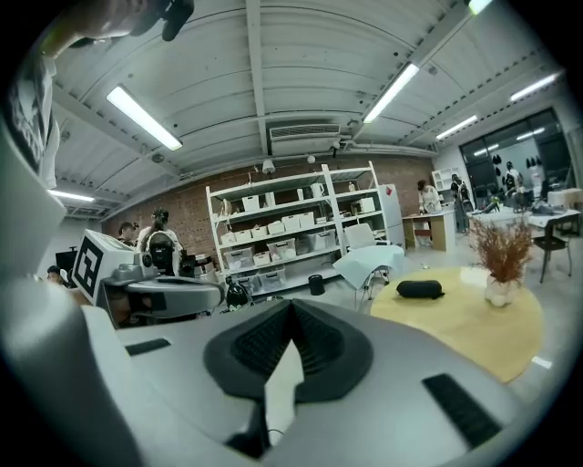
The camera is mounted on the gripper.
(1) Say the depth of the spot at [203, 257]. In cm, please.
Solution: 216.3 cm.
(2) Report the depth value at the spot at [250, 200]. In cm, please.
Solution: 198.3 cm.
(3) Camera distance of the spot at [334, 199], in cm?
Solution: 216.0 cm.
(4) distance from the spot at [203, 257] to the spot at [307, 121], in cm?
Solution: 306.3 cm.
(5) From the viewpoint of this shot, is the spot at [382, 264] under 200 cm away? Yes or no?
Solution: Yes.
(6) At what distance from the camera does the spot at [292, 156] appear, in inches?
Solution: 101.2 in.
